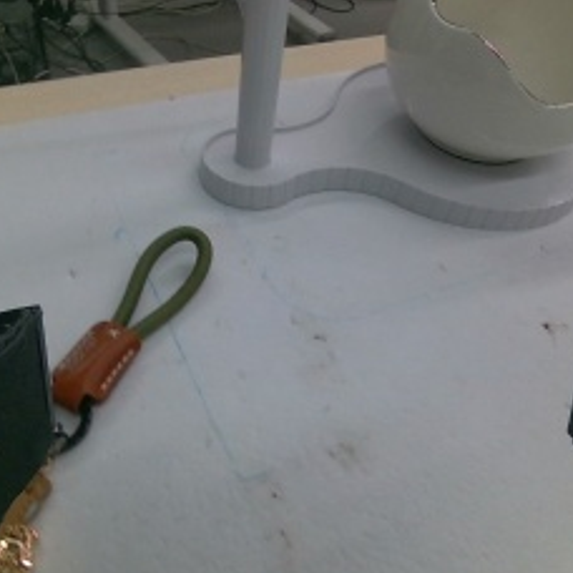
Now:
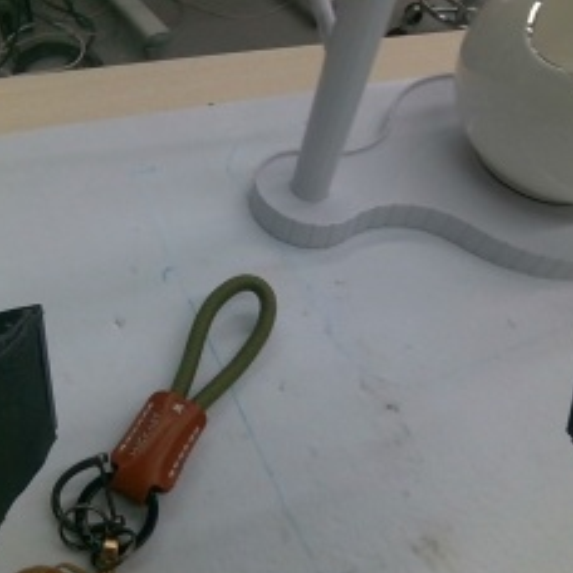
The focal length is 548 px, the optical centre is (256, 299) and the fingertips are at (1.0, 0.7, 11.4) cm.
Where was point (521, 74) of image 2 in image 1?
[434, 43]
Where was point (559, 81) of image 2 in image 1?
[464, 41]
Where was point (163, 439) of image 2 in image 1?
[99, 359]
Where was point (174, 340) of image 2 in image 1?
[120, 285]
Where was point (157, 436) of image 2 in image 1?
[94, 356]
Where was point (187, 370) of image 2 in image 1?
[127, 305]
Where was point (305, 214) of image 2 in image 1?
[244, 178]
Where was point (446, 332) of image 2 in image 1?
[377, 276]
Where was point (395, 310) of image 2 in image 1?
[330, 258]
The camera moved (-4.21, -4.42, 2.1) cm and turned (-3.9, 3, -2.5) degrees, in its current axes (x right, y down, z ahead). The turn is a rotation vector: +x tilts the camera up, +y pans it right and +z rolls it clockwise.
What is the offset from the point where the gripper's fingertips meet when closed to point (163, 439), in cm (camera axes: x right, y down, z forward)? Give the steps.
In image 1: (99, 359)
Lens distortion: small
Without the rotation = (99, 359) rotated by (3.9, -3, 2.5) degrees = (67, 315)
Disparity in y = 315 − 439 = -124 px
Pixels from centre = 315 − 299 = 16 px
Depth = (focal length × move down − pixels from centre × move ahead) ÷ disparity = (548 × (-4.42) − 16 × 2.1) ÷ (-124) = (-2422.16 − 33.6) ÷ (-124) = -2455.76 ÷ (-124) = 19.8 cm
Right of the camera = (x − centre x) × depth ÷ focal length = (163 − 256) × 19.8 ÷ 548 = -3.4 cm
Down from the camera = (y − centre y) × depth ÷ focal length = (439 − 299) × 19.8 ÷ 548 = 5.1 cm
From the fingertips = (right, down, depth) − fingertips = (-3.4, 5.1, 19.8) − (1.0, 0.7, 11.4) = (-4.4, 4.4, 8.4) cm
Would the fingertips close on that exact spot? no
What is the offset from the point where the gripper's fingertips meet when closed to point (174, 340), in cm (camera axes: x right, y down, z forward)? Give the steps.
In image 1: (120, 285)
Lens distortion: small
Without the rotation = (120, 285) rotated by (3.9, -3, 2.5) degrees = (90, 240)
Disparity in y = 240 − 340 = -100 px
Pixels from centre = 240 − 299 = -59 px
Depth = (focal length × move down − pixels from centre × move ahead) ÷ disparity = (548 × (-4.42) − (-59) × 2.1) ÷ (-100) = (-2422.16 − (-123.9)) ÷ (-100) = -2298.26 ÷ (-100) = 23.0 cm
Right of the camera = (x − centre x) × depth ÷ focal length = (174 − 256) × 23.0 ÷ 548 = -3.4 cm
Down from the camera = (y − centre y) × depth ÷ focal length = (340 − 299) × 23.0 ÷ 548 = 1.7 cm
From the fingertips = (right, down, depth) − fingertips = (-3.4, 1.7, 23.0) − (1.0, 0.7, 11.4) = (-4.4, 1.0, 11.6) cm
Would the fingertips close on that exact spot? no
